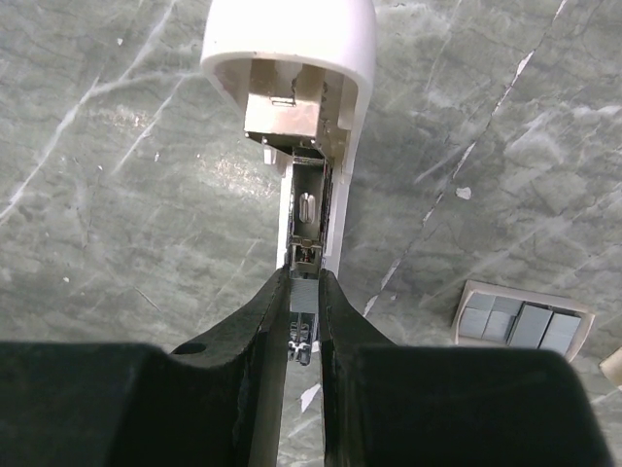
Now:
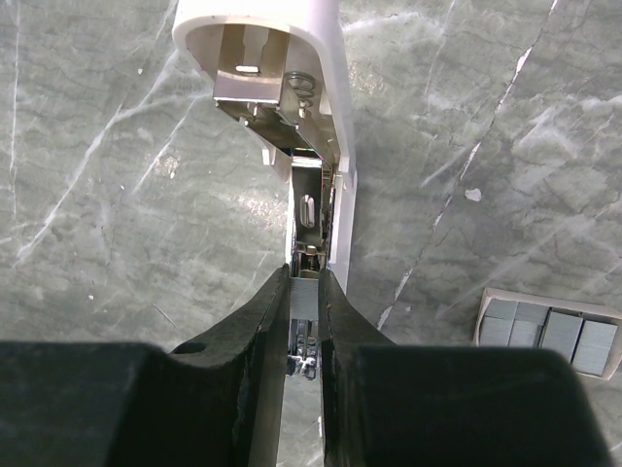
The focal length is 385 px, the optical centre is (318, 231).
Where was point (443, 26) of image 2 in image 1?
[450, 22]
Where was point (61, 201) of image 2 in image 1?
[29, 179]
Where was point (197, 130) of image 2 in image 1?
[185, 112]
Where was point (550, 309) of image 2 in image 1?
[524, 303]
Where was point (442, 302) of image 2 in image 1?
[426, 292]
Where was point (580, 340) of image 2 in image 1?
[548, 329]
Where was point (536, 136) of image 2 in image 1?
[528, 140]
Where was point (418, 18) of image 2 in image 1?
[425, 11]
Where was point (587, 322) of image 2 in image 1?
[555, 314]
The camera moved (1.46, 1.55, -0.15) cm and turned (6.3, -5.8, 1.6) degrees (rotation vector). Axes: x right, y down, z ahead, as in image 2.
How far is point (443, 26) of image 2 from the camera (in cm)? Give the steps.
Match in image 1: (450, 22)
Lens distortion: small
With the camera's turn undone = (450, 22) rotated by (-6.3, 5.8, -1.6) degrees = (482, 63)
Parallax in x = 482 - 443 = 39 px
Pixels from centre = 482 - 318 = 164 px
Depth = (focal length * move right - pixels from centre * move ahead) / parallax = (385 * 1.46 - 164 * (-0.15)) / 39 = (562.1 - (-24.6)) / 39 = 586.7 / 39 = 15.0 cm
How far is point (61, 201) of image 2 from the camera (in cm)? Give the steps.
Match in image 1: (29, 179)
Lens distortion: small
With the camera's turn undone = (29, 179) rotated by (-6.3, 5.8, -1.6) degrees = (87, 231)
Parallax in y = 231 - 201 = 30 px
Pixels from centre = 231 - 231 = 0 px
Depth = (focal length * move down - pixels from centre * move ahead) / parallax = (385 * 1.55 - 0 * (-0.15)) / 30 = (596.75 - 0) / 30 = 596.75 / 30 = 19.9 cm
